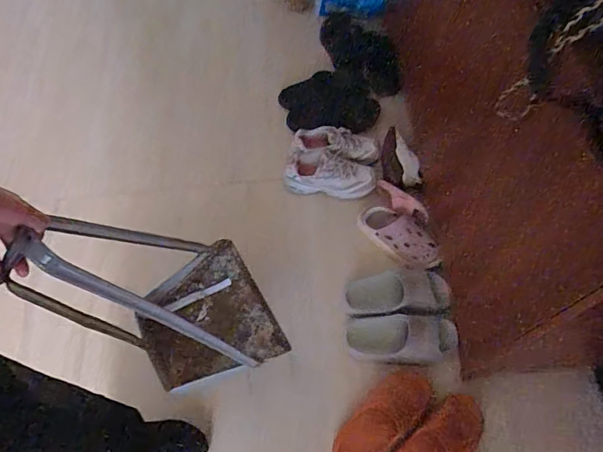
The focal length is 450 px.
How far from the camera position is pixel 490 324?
1000 mm

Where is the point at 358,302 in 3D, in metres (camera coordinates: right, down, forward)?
(0.141, 0.189, 1.106)

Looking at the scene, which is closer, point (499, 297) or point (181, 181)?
point (499, 297)

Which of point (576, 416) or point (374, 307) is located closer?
point (576, 416)

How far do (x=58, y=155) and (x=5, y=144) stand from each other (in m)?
0.158

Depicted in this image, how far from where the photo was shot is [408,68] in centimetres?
112.7

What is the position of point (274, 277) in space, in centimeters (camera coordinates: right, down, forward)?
(-7.3, 14.2, 123.6)

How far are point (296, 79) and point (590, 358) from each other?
1.073 meters

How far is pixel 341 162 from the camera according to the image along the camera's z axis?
3.993 ft

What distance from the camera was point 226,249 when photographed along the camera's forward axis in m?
1.083

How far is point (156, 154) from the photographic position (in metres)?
1.396

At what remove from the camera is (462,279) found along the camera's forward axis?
1054 mm

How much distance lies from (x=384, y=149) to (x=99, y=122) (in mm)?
887

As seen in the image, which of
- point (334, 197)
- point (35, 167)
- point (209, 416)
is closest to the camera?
point (209, 416)

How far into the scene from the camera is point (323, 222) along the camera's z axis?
1238 millimetres

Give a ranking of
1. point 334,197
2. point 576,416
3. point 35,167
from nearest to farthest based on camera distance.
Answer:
point 576,416, point 334,197, point 35,167

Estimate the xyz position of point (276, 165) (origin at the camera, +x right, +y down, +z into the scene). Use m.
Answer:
(-0.075, -0.180, 1.319)

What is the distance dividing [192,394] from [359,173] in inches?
27.16

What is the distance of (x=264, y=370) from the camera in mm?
1060

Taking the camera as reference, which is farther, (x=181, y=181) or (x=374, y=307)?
(x=181, y=181)

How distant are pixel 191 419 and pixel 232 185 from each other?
67.4 centimetres

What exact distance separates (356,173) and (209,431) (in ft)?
2.375

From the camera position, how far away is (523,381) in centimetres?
95.4
